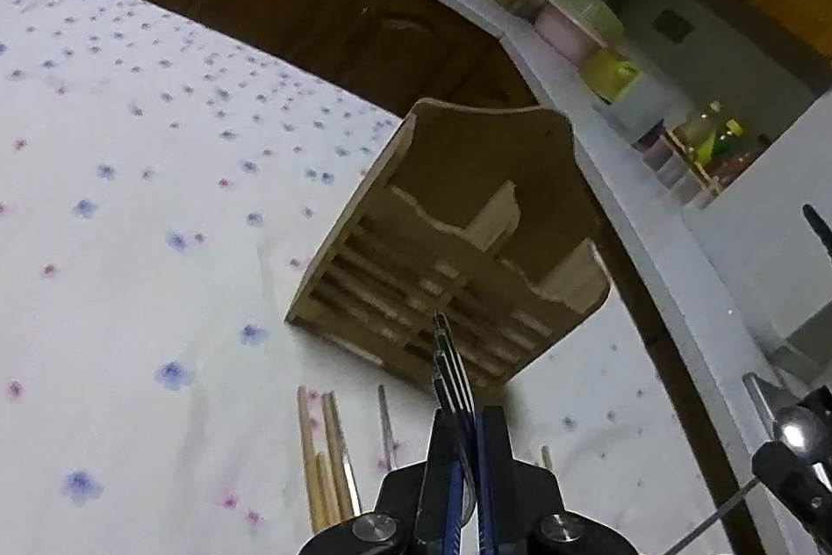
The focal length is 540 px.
> hey, in this photo is the white flowered cloth seen at (52, 245) on the left or right side of the wooden holder seen at (500, 169)?
left
> Does the wooden holder seen at (500, 169) come in wider than 30 cm? Reply YES or NO.
NO.
